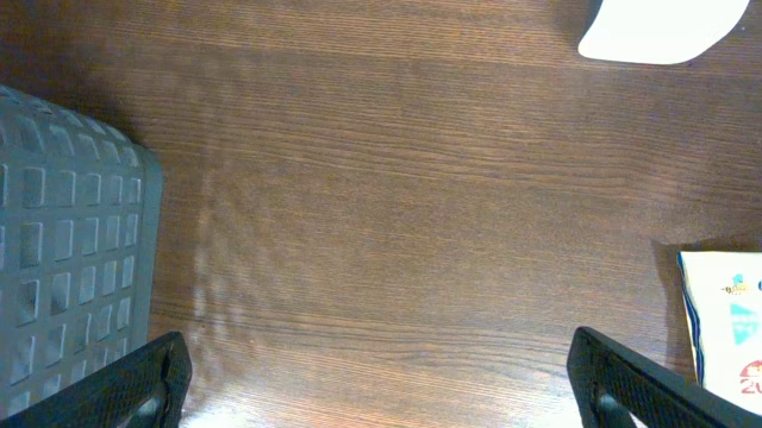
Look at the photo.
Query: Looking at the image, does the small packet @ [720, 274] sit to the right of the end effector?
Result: yes
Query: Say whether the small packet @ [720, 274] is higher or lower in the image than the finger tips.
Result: The small packet @ [720, 274] is higher in the image.
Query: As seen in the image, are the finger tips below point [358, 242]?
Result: Yes.
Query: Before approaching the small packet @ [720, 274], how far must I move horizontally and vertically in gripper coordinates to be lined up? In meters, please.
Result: Move 0.262 m right and 0.099 m down.
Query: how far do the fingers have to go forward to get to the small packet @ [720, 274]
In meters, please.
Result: I'd say 0.176 m.
